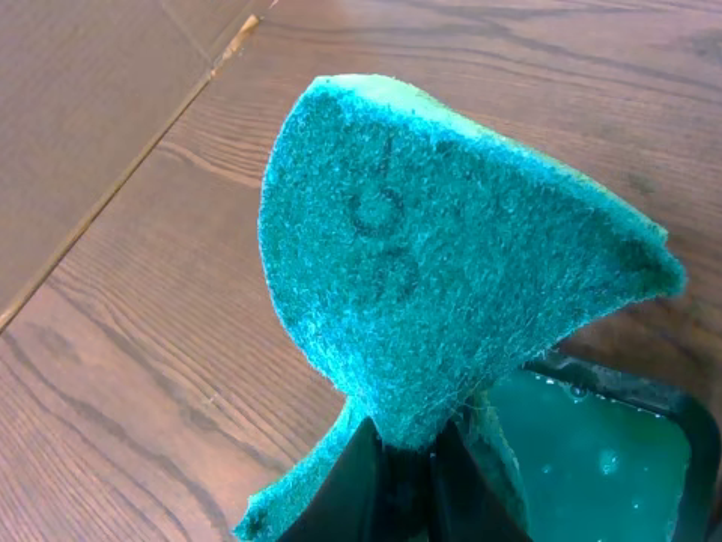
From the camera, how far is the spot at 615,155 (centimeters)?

Roughly 35.7 centimeters

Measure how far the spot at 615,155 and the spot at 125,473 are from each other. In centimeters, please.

Roughly 45.8 centimeters

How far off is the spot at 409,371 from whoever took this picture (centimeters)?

Roughly 7.9 centimeters

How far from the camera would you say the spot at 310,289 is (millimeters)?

Roughly 85 millimeters

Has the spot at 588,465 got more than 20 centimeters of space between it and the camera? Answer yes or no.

Yes

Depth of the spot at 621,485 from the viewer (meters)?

Roughly 0.258 meters

